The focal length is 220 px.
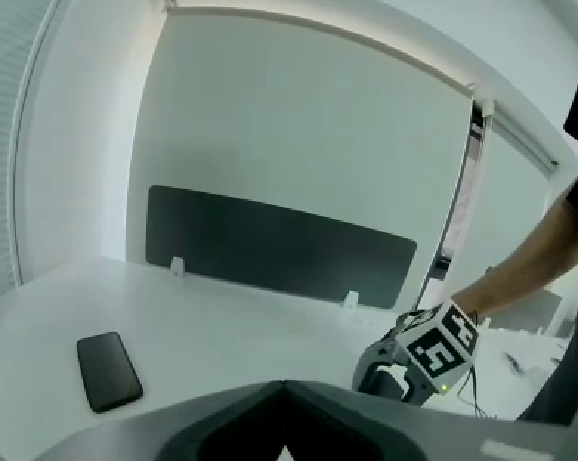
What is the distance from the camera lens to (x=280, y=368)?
330mm

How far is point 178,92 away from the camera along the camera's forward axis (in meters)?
0.730

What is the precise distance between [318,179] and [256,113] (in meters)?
0.316

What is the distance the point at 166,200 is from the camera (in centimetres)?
58.6

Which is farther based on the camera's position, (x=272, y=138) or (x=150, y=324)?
(x=272, y=138)

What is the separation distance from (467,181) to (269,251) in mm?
1037

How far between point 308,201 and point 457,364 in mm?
687

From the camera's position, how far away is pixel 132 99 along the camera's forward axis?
0.706 metres

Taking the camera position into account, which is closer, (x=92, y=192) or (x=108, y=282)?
(x=108, y=282)

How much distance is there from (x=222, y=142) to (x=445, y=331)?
31.94 inches

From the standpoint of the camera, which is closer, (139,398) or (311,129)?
(139,398)

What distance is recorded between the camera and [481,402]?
0.291m

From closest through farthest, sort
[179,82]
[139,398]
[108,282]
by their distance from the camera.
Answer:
[139,398], [108,282], [179,82]

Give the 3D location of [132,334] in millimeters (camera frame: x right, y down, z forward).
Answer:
(-282, 173, 319)

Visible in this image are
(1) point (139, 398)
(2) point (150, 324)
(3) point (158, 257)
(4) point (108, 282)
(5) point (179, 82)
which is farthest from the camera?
(5) point (179, 82)

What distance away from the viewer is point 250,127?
2.509 feet

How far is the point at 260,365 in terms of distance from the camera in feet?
1.080

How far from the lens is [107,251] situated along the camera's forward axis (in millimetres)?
724

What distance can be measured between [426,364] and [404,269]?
1.588 ft

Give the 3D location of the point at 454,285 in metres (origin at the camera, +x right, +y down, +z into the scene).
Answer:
(0.786, 0.230, 0.890)

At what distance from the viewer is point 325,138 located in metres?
0.784

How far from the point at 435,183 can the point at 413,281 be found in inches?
16.60

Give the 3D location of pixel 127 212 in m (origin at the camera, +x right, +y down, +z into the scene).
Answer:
(-0.622, -0.095, 0.774)
